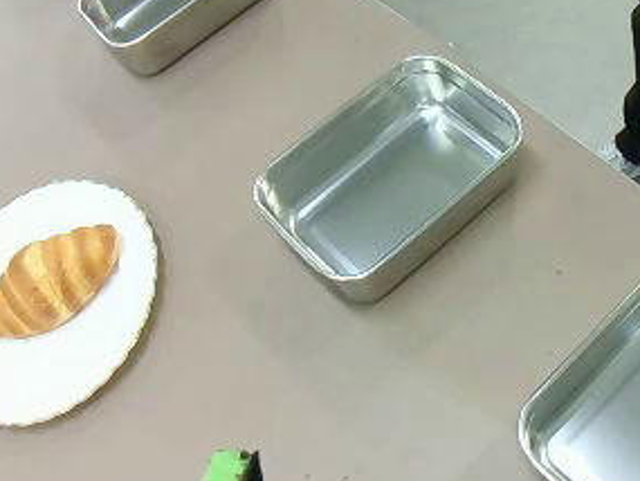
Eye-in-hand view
Prompt: In this image, is the point at (342, 225) over 100 cm away from the camera?
[a] Yes
[b] No
Response: b

Prompt: What distance is the point at (254, 389) from the camera at?
[a] 38.8 cm
[b] 85.9 cm
[c] 26.0 cm
[d] 57.7 cm
Response: d

Prompt: What's farther from the viewpoint: the point at (32, 358) or the point at (625, 282)?
[a] the point at (625, 282)
[b] the point at (32, 358)
Response: b

Prompt: How far away does the point at (147, 162) sit from the point where this was shot?
[a] 17.8 cm
[b] 8.9 cm
[c] 71.4 cm
[d] 35.6 cm
Response: c

Prompt: Answer this for the image: the point at (10, 109) closer to the camera than the point at (346, 212)?
[a] No
[b] Yes
Response: a

